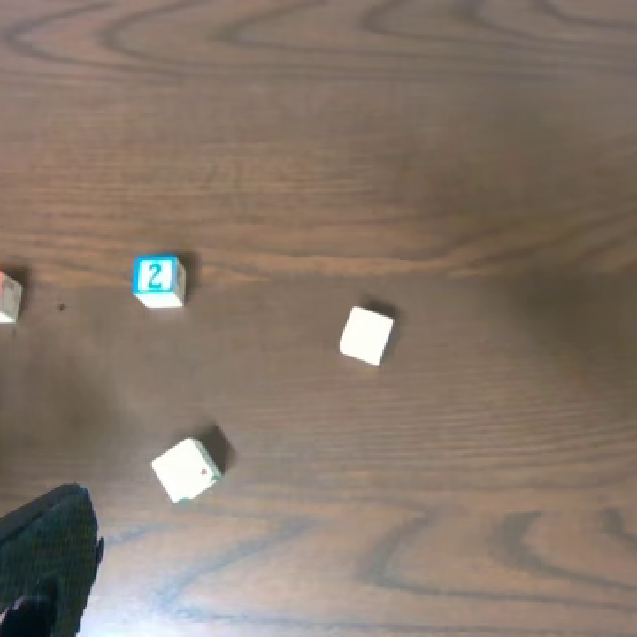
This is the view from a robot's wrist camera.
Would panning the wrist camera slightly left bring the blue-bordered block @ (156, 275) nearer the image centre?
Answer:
Yes.
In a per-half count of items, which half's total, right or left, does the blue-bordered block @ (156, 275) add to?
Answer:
Left.
